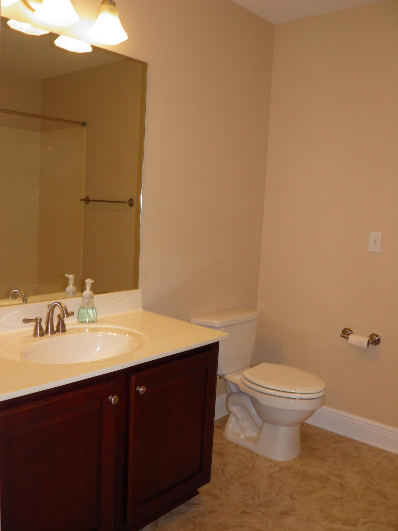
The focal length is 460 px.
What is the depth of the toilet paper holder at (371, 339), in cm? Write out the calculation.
Opposite edges: (340, 334), (380, 342)
True size ~ 23.6 cm
Size in pixels = sqrt((380 - 340)**2 + (342 - 334)**2) = 41 px
Distance = focal length * true size / size in pixels = 460 * 23.6 / 41 = 264.8 cm
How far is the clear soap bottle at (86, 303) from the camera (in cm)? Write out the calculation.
Opposite edges: (87, 278), (87, 323)
True size ~ 20.4 cm
Size in pixels = 323 - 278 = 45 px
Distance = focal length * true size / size in pixels = 460 * 20.4 / 45 = 208.5 cm
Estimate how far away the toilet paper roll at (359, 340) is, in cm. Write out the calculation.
Opposite edges: (347, 340), (368, 345)
True size ~ 12.5 cm
Size in pixels = sqrt((368 - 347)**2 + (345 - 340)**2) = 22 px
Distance = focal length * true size / size in pixels = 460 * 12.5 / 22 = 261.4 cm
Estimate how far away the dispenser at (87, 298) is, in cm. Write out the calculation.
Opposite edges: (87, 278), (87, 323)
True size ~ 20.4 cm
Size in pixels = 323 - 278 = 45 px
Distance = focal length * true size / size in pixels = 460 * 20.4 / 45 = 208.5 cm
